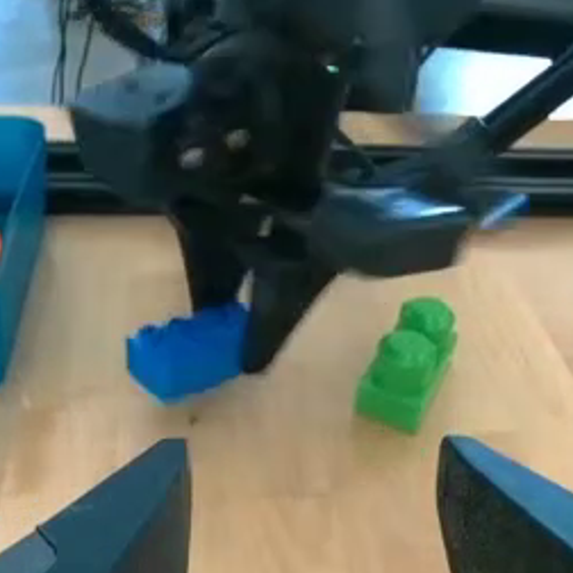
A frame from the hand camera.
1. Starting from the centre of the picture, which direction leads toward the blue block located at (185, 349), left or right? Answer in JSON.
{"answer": "left"}
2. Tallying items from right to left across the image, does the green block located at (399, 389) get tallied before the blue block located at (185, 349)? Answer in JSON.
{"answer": "yes"}
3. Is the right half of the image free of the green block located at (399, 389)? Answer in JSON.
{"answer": "no"}
